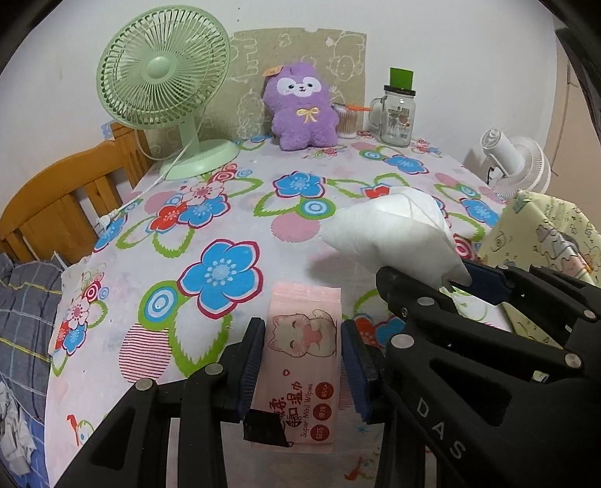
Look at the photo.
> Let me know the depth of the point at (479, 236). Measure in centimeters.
24.4 centimeters
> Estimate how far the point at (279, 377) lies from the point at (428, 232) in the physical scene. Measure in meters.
0.097 meters
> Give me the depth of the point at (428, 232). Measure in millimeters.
100 millimeters
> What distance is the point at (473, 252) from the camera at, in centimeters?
22.4 centimeters
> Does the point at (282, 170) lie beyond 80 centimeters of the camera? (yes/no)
no
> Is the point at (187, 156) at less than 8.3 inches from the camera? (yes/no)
no
